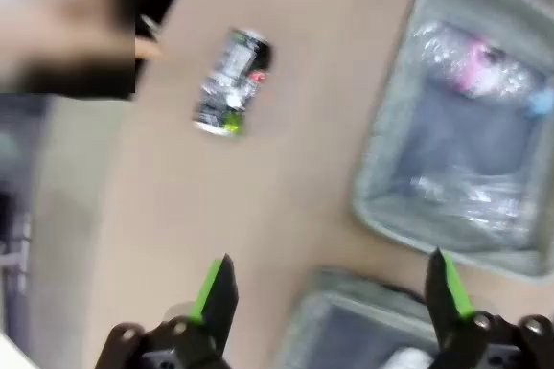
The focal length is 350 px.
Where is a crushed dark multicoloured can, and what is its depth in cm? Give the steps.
Position in the image: (232, 80)
Edges: (211, 133), (253, 31)
Size in pixels = √((253 - 211)² + (133 - 31)²) = 110 px
Physical size ≈ 11.2 cm
Depth = focal length · physical size / size in pixels = 350 · 11.2 / 110 = 35.6 cm
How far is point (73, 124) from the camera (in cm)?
137.9
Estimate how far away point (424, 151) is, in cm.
35.5
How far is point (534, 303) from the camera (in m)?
0.348
